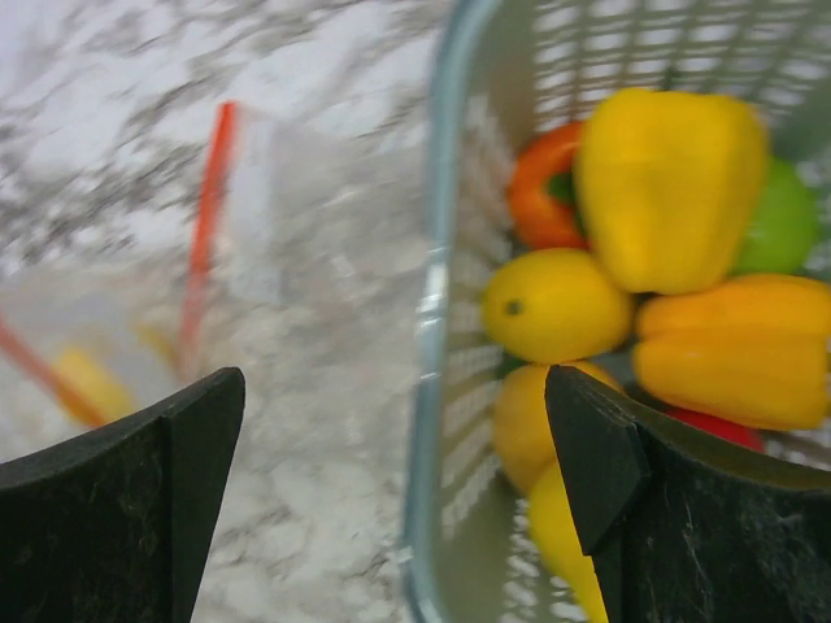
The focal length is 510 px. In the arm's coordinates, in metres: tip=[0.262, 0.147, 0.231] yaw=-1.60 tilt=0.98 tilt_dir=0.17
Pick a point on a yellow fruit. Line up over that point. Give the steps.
Yellow fruit: at (552, 308)
Going straight down, the gripper lands at: (434, 370)
Error right in the picture ≈ 0.044 m
Error up in the picture ≈ 0.027 m
Picture right, in the arm's axes = (cos(yaw), sin(yaw)) = (cos(-1.60), sin(-1.60)) = (-0.029, -1.000)
Picture up, in the arm's axes = (-sin(yaw), cos(yaw)) = (1.000, -0.029)
Move = error right × picture right + error up × picture up = 0.044 × (-0.029, -1.000) + 0.027 × (1.000, -0.029) = (0.026, -0.045) m
Target = tip + move = (0.262, 0.147) + (0.026, -0.045) = (0.288, 0.102) m
Distance to move = √(0.026² + (-0.045)²) = 0.052 m
Already lined up (within 0.02 m)? 0.052 ≥ 0.02, so no
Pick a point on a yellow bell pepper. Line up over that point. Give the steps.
Yellow bell pepper: at (670, 162)
Going straight down, the gripper lands at: (434, 370)
Error right in the picture ≈ 0.095 m
Error up in the picture ≈ 0.085 m
Picture right, in the arm's axes = (cos(yaw), sin(yaw)) = (cos(-1.60), sin(-1.60)) = (-0.029, -1.000)
Picture up, in the arm's axes = (-sin(yaw), cos(yaw)) = (1.000, -0.029)
Move = error right × picture right + error up × picture up = 0.095 × (-0.029, -1.000) + 0.085 × (1.000, -0.029) = (0.082, -0.097) m
Target = tip + move = (0.262, 0.147) + (0.082, -0.097) = (0.344, 0.050) m
Distance to move = √(0.082² + (-0.097)²) = 0.127 m
Already lined up (within 0.02 m)? 0.127 ≥ 0.02, so no
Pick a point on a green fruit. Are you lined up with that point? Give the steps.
Green fruit: at (783, 232)
Going straight down, the gripper lands at: (434, 370)
Error right in the picture ≈ 0.154 m
Error up in the picture ≈ 0.063 m
Picture right, in the arm's axes = (cos(yaw), sin(yaw)) = (cos(-1.60), sin(-1.60)) = (-0.029, -1.000)
Picture up, in the arm's axes = (-sin(yaw), cos(yaw)) = (1.000, -0.029)
Move = error right × picture right + error up × picture up = 0.154 × (-0.029, -1.000) + 0.063 × (1.000, -0.029) = (0.059, -0.156) m
Target = tip + move = (0.262, 0.147) + (0.059, -0.156) = (0.321, -0.009) m
Distance to move = √(0.059² + (-0.156)²) = 0.167 m
Lined up (within 0.02 m)? 0.167 ≥ 0.02, so no
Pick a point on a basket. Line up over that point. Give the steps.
Basket: at (526, 65)
Going straight down, the gripper lands at: (434, 370)
Error right in the picture ≈ 0.036 m
Error up in the picture ≈ 0.137 m
Picture right, in the arm's axes = (cos(yaw), sin(yaw)) = (cos(-1.60), sin(-1.60)) = (-0.029, -1.000)
Picture up, in the arm's axes = (-sin(yaw), cos(yaw)) = (1.000, -0.029)
Move = error right × picture right + error up × picture up = 0.036 × (-0.029, -1.000) + 0.137 × (1.000, -0.029) = (0.136, -0.040) m
Target = tip + move = (0.262, 0.147) + (0.136, -0.040) = (0.398, 0.107) m
Distance to move = √(0.136² + (-0.040)²) = 0.142 m
Already lined up (within 0.02 m)? 0.142 ≥ 0.02, so no
